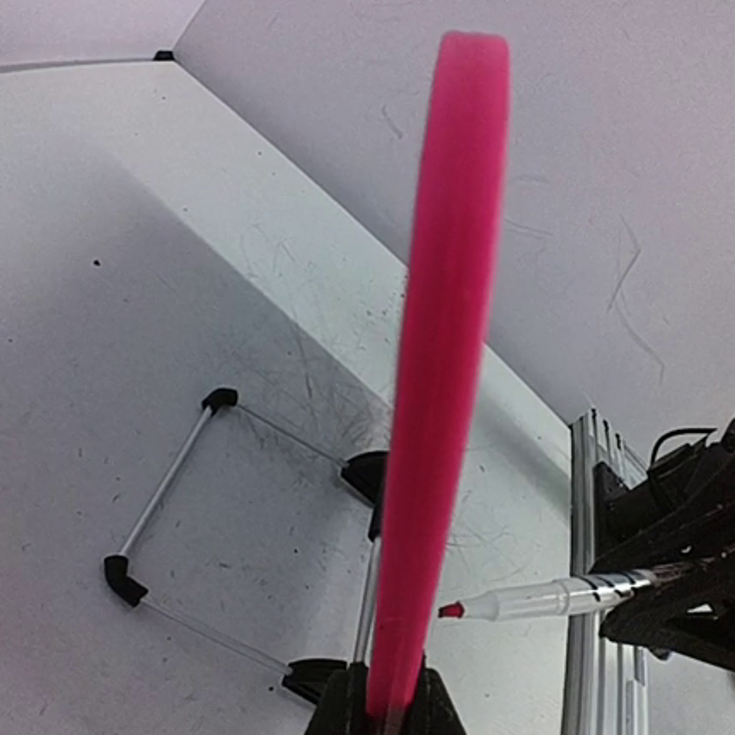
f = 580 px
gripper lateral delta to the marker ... 2.2 inches to the right.
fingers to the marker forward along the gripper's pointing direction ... 1.8 inches.
